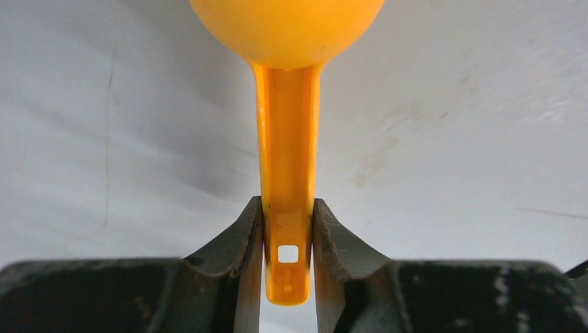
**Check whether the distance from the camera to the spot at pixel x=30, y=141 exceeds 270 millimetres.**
no

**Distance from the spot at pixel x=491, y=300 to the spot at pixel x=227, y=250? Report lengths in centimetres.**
Looks like 7 centimetres.

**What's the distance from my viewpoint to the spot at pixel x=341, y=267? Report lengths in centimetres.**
Around 7 centimetres.

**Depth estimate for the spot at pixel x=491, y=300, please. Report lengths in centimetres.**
About 3 centimetres.

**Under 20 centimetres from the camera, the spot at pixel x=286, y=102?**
yes

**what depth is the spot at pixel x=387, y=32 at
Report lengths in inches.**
Roughly 5 inches from the viewpoint.

